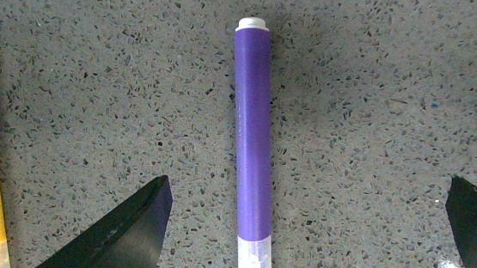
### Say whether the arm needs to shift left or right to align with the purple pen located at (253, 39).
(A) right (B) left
B

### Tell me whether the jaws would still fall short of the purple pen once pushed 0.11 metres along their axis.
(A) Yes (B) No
B

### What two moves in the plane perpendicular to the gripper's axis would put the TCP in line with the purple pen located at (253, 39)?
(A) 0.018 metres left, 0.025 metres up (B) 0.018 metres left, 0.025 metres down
A

